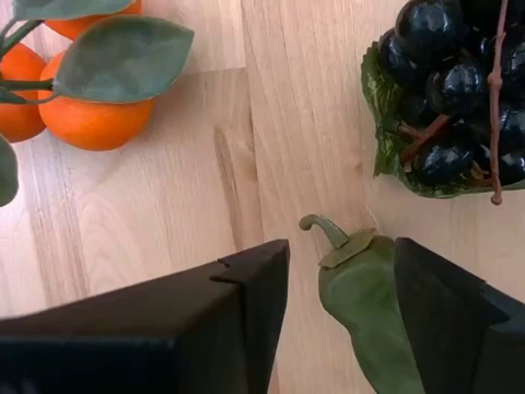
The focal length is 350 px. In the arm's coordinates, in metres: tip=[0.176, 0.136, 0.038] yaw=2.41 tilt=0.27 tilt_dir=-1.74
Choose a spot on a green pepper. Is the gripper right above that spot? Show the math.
Green pepper: at (371, 312)
Spot straight below the gripper: (344, 229)
Gap right in the image: about 0.011 m
Gap up in the image: about -0.026 m
Image right, in the arm's axes = (cos(yaw), sin(yaw)) = (cos(2.41), sin(2.41)) = (-0.744, 0.668)
Image up, in the arm's axes = (-sin(yaw), cos(yaw)) = (-0.668, -0.744)
Move = gap right * image right + gap up * image up = 0.011 * (-0.744, 0.668) + (-0.026) * (-0.668, -0.744) = (0.009, 0.027) m
Target = tip + move = (0.176, 0.136) + (0.009, 0.027) = (0.185, 0.163) m
Length of the move = sqrt(0.009^2 + 0.027^2) = 0.028 m
Lined up (within 0.02 m)? 0.028 >= 0.02, so no
